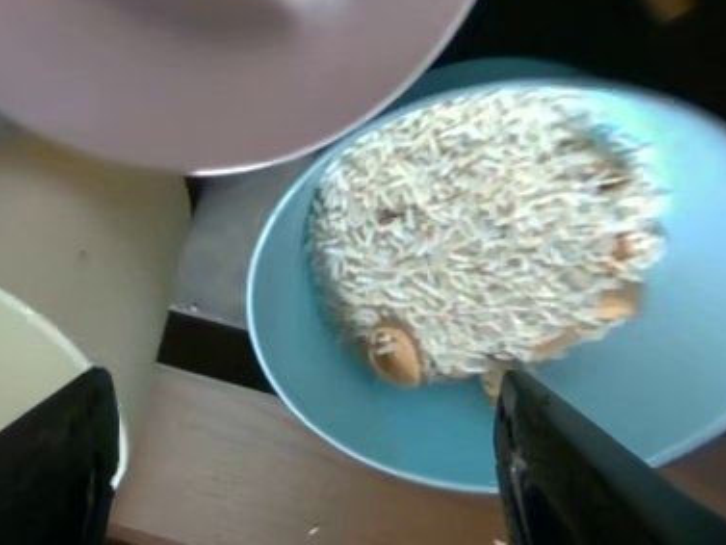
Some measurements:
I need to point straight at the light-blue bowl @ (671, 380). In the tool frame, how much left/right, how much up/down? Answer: Right: 0.094 meters; down: 0.037 meters
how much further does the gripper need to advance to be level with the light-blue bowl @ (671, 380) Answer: About 0.053 meters
